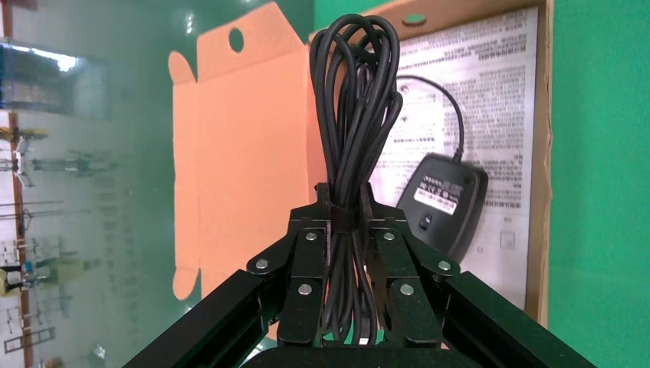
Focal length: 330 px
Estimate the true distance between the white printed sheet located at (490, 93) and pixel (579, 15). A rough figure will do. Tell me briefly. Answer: About 0.06 m apart.
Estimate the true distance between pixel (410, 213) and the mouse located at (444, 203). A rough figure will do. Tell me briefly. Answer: About 0.03 m apart.
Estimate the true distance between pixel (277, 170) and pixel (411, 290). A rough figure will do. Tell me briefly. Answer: About 0.25 m apart.
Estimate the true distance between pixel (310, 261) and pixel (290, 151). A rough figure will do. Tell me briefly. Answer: About 0.22 m apart.
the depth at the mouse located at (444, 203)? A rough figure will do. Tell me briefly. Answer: Around 0.25 m.
